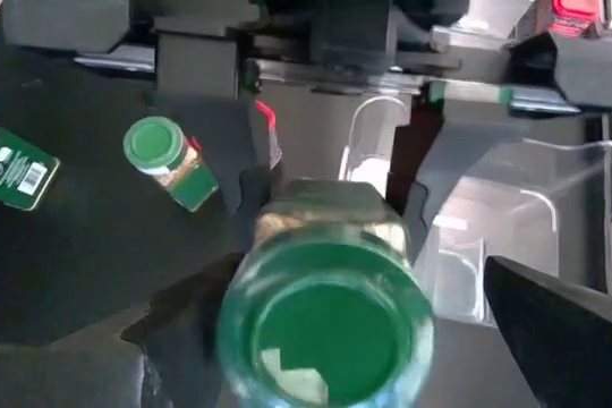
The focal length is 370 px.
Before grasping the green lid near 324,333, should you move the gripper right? no
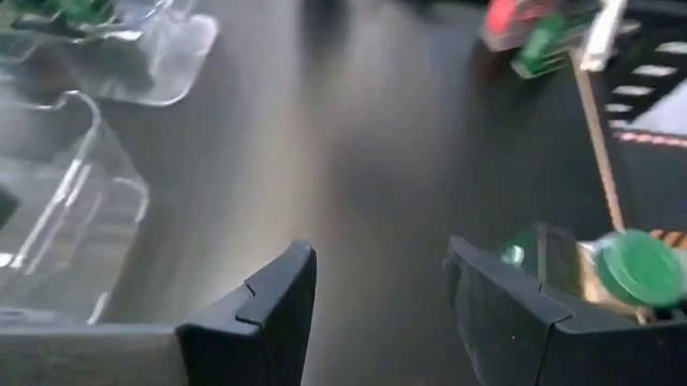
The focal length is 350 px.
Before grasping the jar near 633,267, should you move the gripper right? yes
